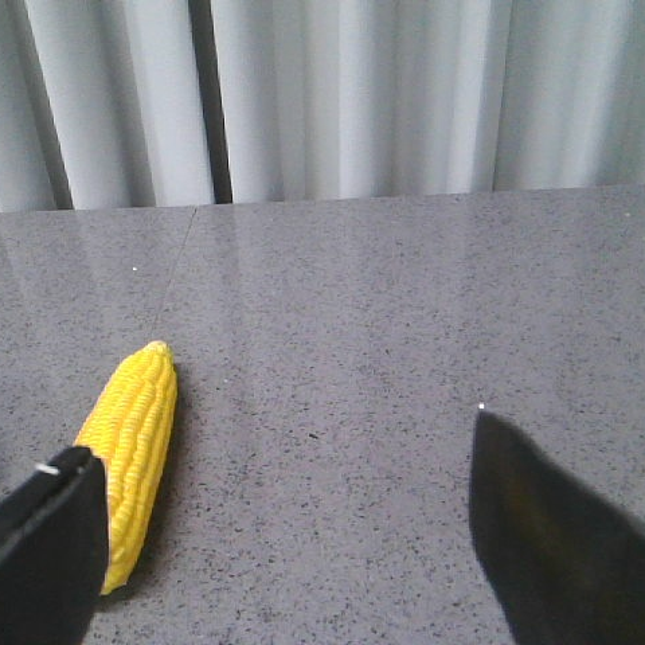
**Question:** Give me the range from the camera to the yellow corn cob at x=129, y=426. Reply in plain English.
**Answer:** The distance between the lens and the yellow corn cob at x=129, y=426 is 34.7 cm.

